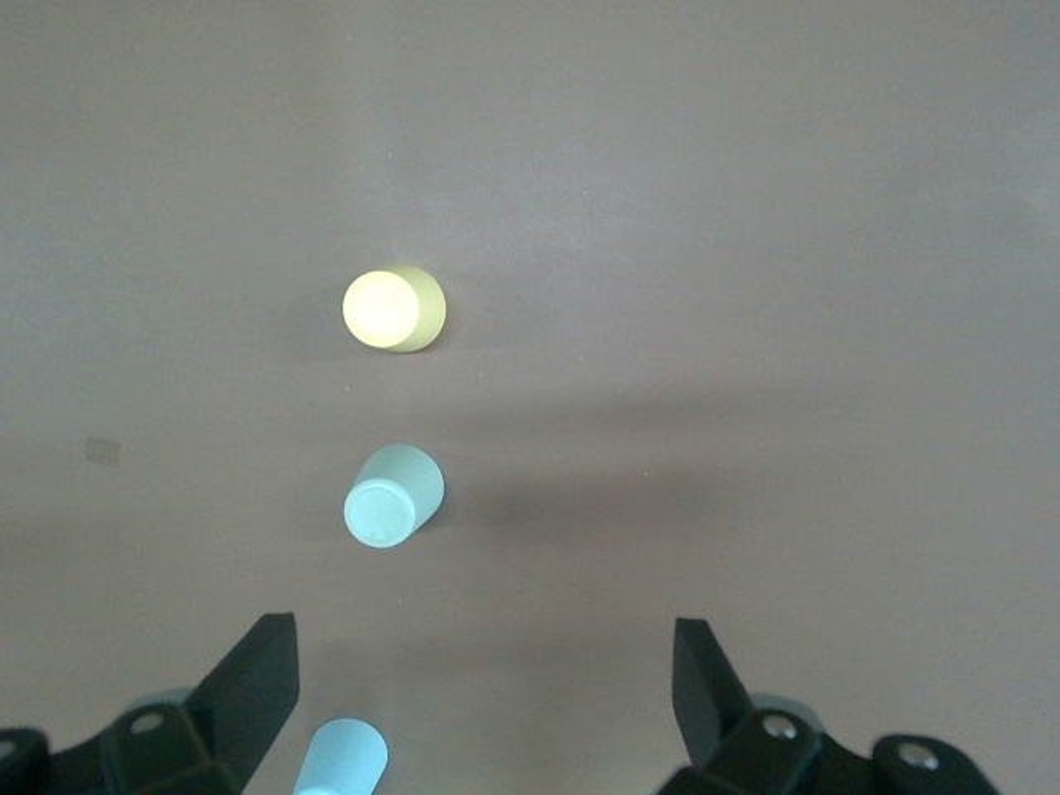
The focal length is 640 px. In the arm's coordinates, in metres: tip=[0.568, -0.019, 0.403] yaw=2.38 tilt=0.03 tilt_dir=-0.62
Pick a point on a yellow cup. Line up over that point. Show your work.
Yellow cup: pixel (393, 312)
Going straight down, the gripper lands at: (530, 412)
Gap right in the picture ≈ -0.098 m
Gap up in the picture ≈ 0.088 m
Picture right, in the arm's axes = (cos(yaw), sin(yaw)) = (cos(2.38), sin(2.38)) = (-0.724, 0.690)
Picture up, in the arm's axes = (-sin(yaw), cos(yaw)) = (-0.690, -0.724)
Move = gap right × picture right + gap up × picture up = -0.098 × (-0.724, 0.690) + 0.088 × (-0.690, -0.724) = (0.010, -0.131) m
New position = tip + move = (0.568, -0.019) + (0.010, -0.131) = (0.578, -0.150) m
Distance to move = √(0.010² + (-0.131)²) = 0.131 m
Lined up before moving (within 0.02 m)? 0.131 ≥ 0.02, so no
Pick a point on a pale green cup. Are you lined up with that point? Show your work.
Pale green cup: pixel (393, 497)
Going straight down, the gripper lands at: (530, 412)
Gap right in the picture ≈ -0.103 m
Gap up in the picture ≈ -0.053 m
Picture right, in the arm's axes = (cos(yaw), sin(yaw)) = (cos(2.38), sin(2.38)) = (-0.724, 0.690)
Picture up, in the arm's axes = (-sin(yaw), cos(yaw)) = (-0.690, -0.724)
Move = gap right × picture right + gap up × picture up = -0.103 × (-0.724, 0.690) + (-0.053) × (-0.690, -0.724) = (0.111, -0.033) m
New position = tip + move = (0.568, -0.019) + (0.111, -0.033) = (0.679, -0.052) m
Distance to move = √(0.111² + (-0.033)²) = 0.116 m
Lined up (within 0.02 m)? 0.116 ≥ 0.02, so no
